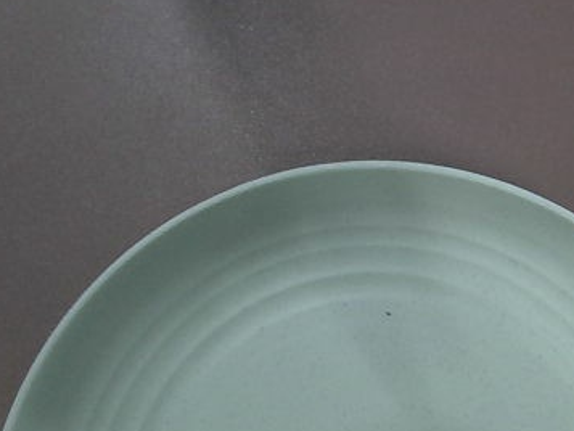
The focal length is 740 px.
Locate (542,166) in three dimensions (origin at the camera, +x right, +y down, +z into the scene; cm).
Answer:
(8.8, -1.7, 25.3)

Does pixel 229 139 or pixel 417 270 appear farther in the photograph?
pixel 229 139

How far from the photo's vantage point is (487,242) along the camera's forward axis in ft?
0.769

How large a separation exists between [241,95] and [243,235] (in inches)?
2.25

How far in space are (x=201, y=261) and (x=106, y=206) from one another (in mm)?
47

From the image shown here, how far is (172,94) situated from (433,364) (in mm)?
131

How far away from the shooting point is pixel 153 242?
0.232m

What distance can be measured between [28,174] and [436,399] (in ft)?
0.528

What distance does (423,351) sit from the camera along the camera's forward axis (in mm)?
237

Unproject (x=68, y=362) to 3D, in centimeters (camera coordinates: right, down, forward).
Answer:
(-6.6, 4.5, 22.8)

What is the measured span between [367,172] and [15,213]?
12.5cm

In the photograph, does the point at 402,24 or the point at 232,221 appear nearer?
the point at 232,221

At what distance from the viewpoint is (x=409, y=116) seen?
0.261 m

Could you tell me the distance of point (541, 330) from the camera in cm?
23.3

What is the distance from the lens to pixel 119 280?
0.231 m

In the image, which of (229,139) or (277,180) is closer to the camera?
(277,180)

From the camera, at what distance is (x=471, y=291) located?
23.8cm

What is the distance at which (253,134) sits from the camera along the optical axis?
0.868 feet

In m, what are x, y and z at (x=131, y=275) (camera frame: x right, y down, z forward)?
(-0.048, 0.019, 0.232)

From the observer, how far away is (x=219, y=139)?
0.265 m
